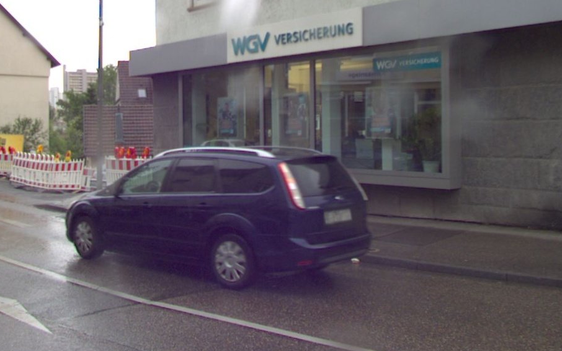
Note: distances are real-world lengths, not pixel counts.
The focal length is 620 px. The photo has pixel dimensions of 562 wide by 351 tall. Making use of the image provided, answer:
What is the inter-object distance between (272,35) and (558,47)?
4865 mm

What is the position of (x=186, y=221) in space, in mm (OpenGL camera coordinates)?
(-1100, -520, -7106)

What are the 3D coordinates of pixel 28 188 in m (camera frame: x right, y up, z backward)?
(-9.21, -0.51, -21.56)

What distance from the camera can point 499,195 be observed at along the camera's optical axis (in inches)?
404

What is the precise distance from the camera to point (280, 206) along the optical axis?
6409mm

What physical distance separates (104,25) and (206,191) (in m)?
13.1

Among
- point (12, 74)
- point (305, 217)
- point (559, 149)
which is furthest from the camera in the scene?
point (12, 74)

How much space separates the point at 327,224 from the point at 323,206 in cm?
17

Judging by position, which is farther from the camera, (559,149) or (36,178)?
(36,178)

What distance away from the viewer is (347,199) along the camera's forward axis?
608 centimetres

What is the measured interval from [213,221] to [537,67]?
568 centimetres

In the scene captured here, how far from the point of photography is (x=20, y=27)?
40779 millimetres

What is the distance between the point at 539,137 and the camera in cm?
985

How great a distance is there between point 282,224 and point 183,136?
869cm

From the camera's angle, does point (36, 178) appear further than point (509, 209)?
Yes

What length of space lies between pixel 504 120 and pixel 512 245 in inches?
77.5

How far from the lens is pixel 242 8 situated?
1357 cm

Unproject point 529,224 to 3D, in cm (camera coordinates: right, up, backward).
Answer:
(357, -68, -1008)

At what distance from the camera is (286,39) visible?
1196 centimetres

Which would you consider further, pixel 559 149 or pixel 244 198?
pixel 559 149

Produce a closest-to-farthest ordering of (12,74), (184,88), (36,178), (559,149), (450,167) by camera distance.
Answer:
1. (559,149)
2. (450,167)
3. (184,88)
4. (36,178)
5. (12,74)

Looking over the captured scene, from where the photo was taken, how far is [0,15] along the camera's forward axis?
40133 millimetres

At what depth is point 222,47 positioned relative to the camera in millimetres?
13187
